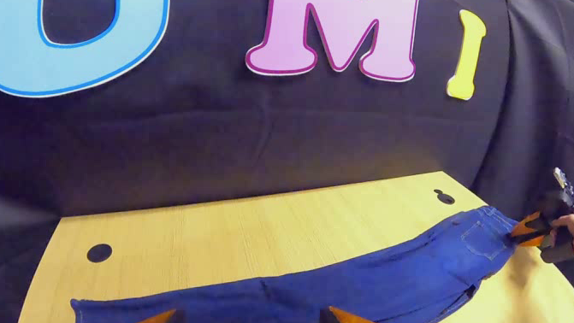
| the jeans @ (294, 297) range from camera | 36 cm. |
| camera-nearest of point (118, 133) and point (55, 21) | Point (55, 21). |
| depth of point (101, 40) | 27 cm. |
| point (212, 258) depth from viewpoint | 43 cm. |
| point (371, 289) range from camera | 39 cm. |
